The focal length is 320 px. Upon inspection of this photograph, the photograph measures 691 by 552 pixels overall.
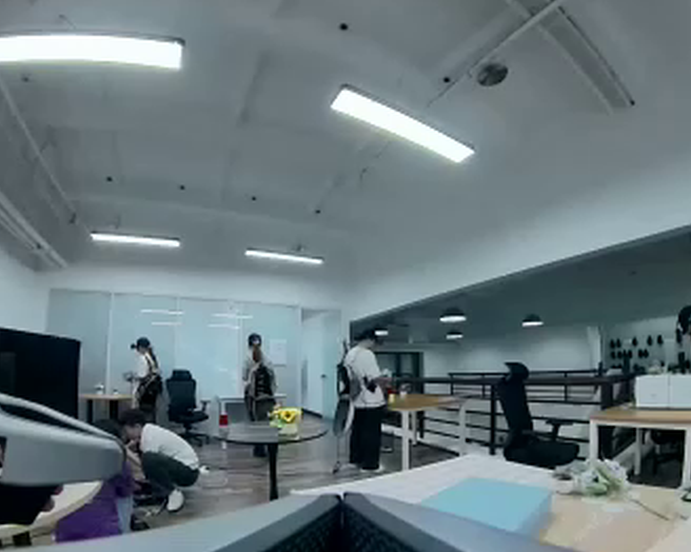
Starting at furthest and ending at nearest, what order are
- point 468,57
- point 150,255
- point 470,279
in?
1. point 150,255
2. point 470,279
3. point 468,57

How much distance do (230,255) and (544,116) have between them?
5.125m

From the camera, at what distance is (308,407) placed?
5.934 meters

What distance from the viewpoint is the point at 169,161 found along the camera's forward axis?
3.872 metres

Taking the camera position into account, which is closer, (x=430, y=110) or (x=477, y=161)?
(x=430, y=110)

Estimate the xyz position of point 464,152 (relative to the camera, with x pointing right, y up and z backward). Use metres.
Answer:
(0.945, 1.013, -2.493)

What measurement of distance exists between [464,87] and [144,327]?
5511mm

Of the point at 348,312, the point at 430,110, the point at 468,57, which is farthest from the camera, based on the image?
the point at 348,312

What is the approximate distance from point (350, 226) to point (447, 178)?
201.9 cm

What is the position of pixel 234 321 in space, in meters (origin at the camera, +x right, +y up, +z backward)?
(-1.987, -0.772, -5.507)

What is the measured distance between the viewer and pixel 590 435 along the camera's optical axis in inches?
71.09

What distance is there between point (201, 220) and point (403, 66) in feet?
12.956

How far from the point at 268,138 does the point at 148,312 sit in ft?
11.351

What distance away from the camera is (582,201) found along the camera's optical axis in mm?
2671

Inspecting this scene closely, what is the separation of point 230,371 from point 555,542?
18.128 ft

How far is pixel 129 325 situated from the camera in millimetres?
4659

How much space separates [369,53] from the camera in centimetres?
260.3

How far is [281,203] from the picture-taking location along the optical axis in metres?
5.075

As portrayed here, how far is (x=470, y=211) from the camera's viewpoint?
3.950 meters

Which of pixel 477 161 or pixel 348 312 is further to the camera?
pixel 348 312

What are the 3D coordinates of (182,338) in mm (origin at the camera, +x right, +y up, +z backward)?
(-2798, -986, -5021)

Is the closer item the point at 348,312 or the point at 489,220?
the point at 489,220

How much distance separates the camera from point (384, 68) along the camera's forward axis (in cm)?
274.5
